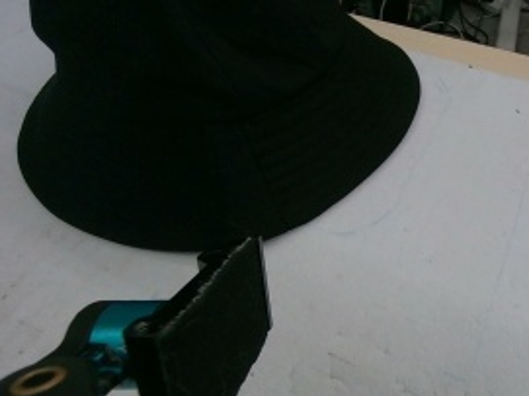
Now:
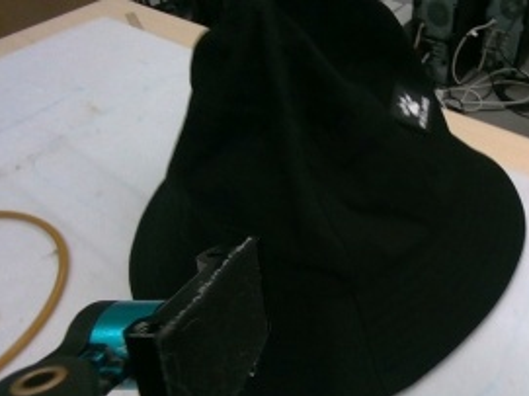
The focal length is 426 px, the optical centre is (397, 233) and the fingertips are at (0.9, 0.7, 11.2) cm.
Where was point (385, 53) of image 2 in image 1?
out of view
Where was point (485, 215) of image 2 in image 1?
[377, 73]
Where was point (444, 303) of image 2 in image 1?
[338, 145]
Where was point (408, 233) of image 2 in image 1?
[295, 73]
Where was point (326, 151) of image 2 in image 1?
out of view
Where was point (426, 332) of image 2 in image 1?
[322, 170]
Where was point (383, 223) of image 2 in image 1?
[268, 61]
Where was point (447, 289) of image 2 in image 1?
[341, 133]
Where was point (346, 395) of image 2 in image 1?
[246, 223]
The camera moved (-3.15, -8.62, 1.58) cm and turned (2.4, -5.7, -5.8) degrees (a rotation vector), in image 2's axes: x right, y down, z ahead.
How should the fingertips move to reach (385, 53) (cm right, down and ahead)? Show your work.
Same point in image 1: out of view, so can't triangulate
Estimated depth ≈ 27.2 cm
Right of the camera = (x − centre x) × depth ÷ focal length = (385 − 397) × 27.2 ÷ 426 = -0.8 cm
Down from the camera = (y − centre y) × depth ÷ focal length = (53 − 233) × 27.2 ÷ 426 = -11.5 cm
From the fingertips = (right, down, depth) − fingertips = (-0.8, -11.5, 27.2) − (0.9, 0.7, 11.2) = (-1.7, -12.2, 16.0) cm
Between the fingers? no
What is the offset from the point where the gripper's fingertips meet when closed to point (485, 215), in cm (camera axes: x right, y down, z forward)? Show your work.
Same point in image 1: (377, 73)
Lens distortion: small
Corrected for the turn = (377, 73) rotated by (-2.4, 5.7, 5.8) degrees = (435, 94)
Shift in y = 94 − 215 = -121 px
Pixels from centre = 94 − 233 = -139 px
Depth = (focal length × move down − pixels from centre × move ahead) ÷ shift = (426 × (-8.62) − (-139) × 1.58) ÷ (-121) = (-3672.12 − (-219.62)) ÷ (-121) = -3452.5 ÷ (-121) = 28.5 cm
Right of the camera = (x − centre x) × depth ÷ focal length = (485 − 397) × 28.5 ÷ 426 = 5.9 cm
Down from the camera = (y − centre y) × depth ÷ focal length = (215 − 233) × 28.5 ÷ 426 = -1.2 cm
From the fingertips = (right, down, depth) − fingertips = (5.9, -1.2, 28.5) − (0.9, 0.7, 11.2) = (5.0, -1.9, 17.3) cm
Between the fingers? no
